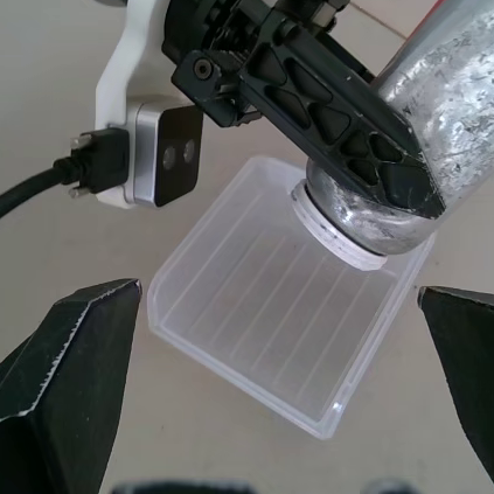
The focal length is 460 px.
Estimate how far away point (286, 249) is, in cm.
26.4
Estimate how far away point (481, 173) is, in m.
0.134
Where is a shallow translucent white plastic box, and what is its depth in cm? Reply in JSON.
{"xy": [251, 297], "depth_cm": 25.1}
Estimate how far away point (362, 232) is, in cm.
15.0
